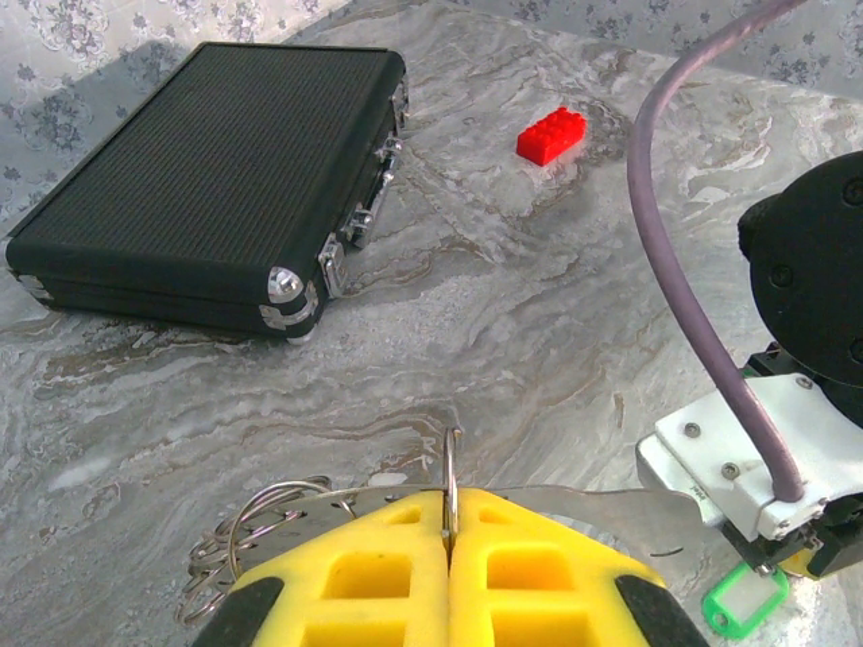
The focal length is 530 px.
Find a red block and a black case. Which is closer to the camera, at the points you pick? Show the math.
Red block: pixel (556, 134), depth ~ 47.2 cm
Black case: pixel (213, 214), depth ~ 34.0 cm
Depths: 34.0 < 47.2
Closer: black case
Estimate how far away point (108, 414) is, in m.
0.33
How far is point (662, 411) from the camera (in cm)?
32.4
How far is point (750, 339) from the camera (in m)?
0.36
